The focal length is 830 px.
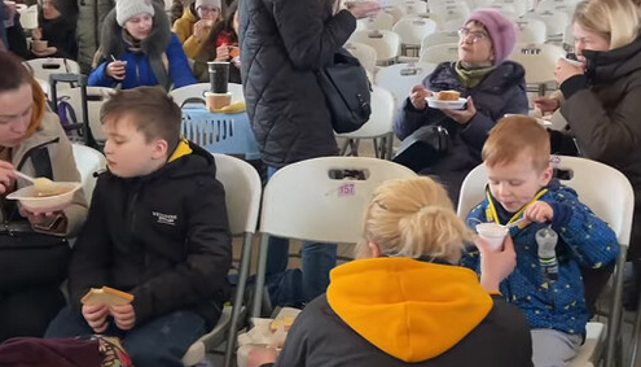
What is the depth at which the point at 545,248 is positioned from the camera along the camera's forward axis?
221cm

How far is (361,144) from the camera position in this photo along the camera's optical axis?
6135mm

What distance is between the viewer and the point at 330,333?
5.40 ft

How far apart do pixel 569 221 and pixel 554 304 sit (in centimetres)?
23

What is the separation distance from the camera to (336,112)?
3.10m

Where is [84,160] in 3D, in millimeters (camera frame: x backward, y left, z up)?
(-2901, 817, 81)

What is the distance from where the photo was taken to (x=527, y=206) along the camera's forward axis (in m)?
2.21

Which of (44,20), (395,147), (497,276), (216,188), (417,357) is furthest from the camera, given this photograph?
(44,20)

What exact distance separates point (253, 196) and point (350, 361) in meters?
1.07

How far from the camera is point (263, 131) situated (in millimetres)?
3125

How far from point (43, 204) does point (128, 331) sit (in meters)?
0.43

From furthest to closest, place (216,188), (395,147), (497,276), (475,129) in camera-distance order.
1. (395,147)
2. (475,129)
3. (216,188)
4. (497,276)

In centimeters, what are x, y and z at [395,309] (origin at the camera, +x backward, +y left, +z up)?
(-156, -14, -24)

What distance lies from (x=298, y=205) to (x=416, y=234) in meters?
0.96

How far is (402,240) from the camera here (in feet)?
5.63

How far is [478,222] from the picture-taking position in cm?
238

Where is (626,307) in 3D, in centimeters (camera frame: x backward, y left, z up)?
(-343, -128, -52)

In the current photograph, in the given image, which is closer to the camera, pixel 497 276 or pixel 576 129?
pixel 497 276

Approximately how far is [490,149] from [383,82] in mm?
2537

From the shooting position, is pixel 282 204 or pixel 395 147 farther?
pixel 395 147

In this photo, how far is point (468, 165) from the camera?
3169 millimetres

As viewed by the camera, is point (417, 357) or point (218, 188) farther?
point (218, 188)

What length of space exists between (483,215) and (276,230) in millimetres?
649
